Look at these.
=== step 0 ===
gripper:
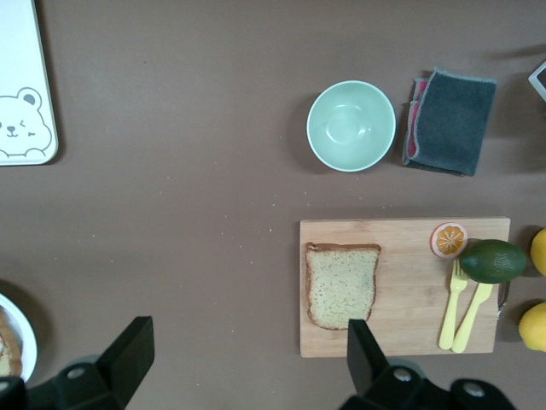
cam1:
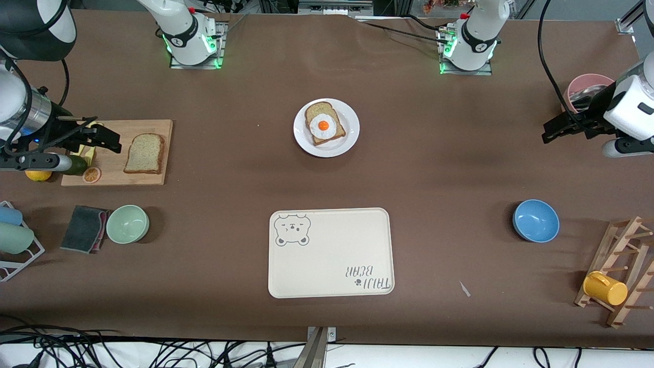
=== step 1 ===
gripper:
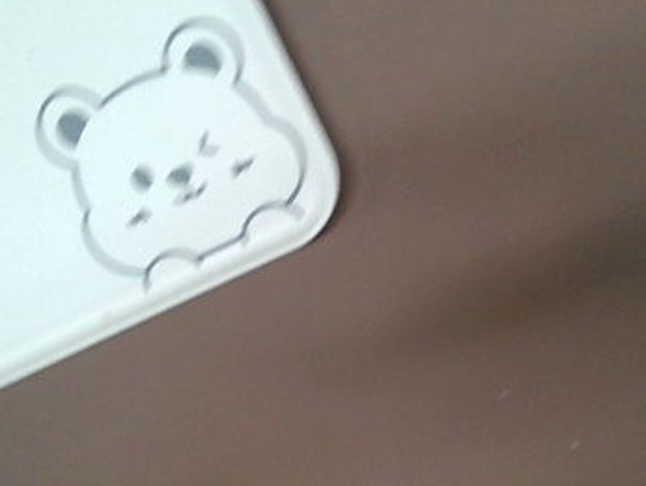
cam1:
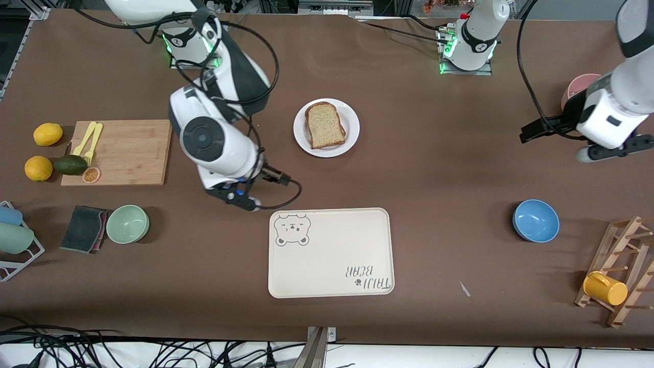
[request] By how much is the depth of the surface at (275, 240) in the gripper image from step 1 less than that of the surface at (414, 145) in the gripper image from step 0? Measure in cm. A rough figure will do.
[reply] 11 cm
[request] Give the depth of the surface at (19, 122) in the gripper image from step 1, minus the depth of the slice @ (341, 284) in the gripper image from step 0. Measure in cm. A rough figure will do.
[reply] -16 cm
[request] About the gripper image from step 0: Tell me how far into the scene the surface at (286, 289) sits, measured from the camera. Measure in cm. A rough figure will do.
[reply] 55 cm
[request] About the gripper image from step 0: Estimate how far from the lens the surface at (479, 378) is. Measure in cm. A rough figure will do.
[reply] 58 cm
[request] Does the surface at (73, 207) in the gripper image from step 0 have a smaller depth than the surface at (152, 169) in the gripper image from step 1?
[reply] nope
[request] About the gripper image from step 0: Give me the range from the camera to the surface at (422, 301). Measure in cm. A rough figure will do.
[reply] 53 cm
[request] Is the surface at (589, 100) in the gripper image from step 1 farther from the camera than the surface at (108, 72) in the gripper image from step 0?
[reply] nope
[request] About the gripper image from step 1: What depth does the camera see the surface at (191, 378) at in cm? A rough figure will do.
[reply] 38 cm
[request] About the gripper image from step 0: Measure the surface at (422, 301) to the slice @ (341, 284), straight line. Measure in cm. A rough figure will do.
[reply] 14 cm
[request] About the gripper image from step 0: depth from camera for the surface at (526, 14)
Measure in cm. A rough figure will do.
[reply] 46 cm
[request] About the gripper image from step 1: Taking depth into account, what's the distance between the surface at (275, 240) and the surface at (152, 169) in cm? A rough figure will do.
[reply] 7 cm
